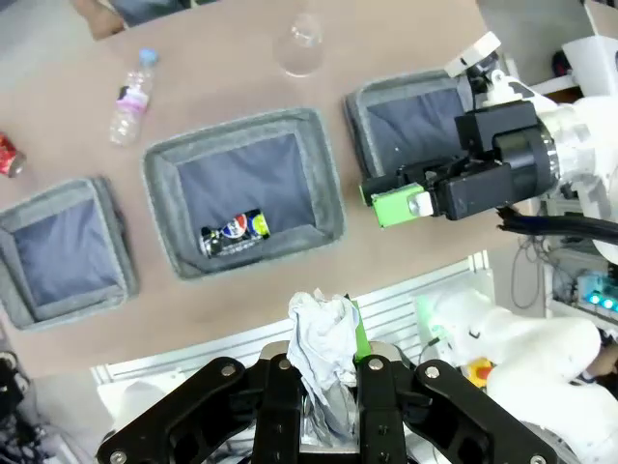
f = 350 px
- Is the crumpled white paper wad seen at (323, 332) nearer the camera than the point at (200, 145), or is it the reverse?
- The crumpled white paper wad seen at (323, 332).
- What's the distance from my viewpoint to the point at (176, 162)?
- 54.9 cm.
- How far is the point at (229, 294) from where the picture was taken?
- 60.2 cm.
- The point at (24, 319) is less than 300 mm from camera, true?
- No.
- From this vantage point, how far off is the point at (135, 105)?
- 48.9 cm.
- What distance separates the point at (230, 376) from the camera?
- 10.3 cm.
